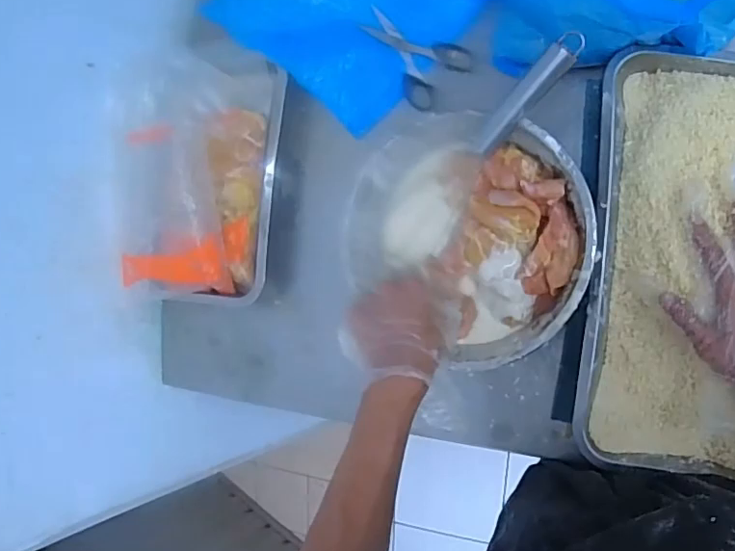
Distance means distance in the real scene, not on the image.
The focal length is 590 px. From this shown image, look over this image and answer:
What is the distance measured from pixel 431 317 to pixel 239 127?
0.359 meters

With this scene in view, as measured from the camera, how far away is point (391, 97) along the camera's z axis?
2.085ft

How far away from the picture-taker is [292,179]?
71.5 centimetres

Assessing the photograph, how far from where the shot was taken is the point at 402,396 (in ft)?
1.482

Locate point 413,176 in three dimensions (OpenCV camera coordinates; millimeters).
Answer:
(43, -98, 575)

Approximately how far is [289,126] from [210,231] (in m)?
0.165

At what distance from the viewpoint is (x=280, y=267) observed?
0.716 meters

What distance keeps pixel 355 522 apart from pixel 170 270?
1.415 ft

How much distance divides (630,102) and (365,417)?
14.84 inches

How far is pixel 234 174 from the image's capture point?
27.53 inches

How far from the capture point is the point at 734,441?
43.9 centimetres

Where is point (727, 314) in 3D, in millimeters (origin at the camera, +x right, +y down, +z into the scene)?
(289, 21, 414)

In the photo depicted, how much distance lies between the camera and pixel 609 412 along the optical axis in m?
0.503

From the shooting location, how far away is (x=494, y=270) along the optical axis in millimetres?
525

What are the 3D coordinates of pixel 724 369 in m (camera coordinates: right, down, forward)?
(0.292, 0.068, 0.417)

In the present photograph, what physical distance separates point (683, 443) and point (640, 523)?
0.197m

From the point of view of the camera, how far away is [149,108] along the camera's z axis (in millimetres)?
679
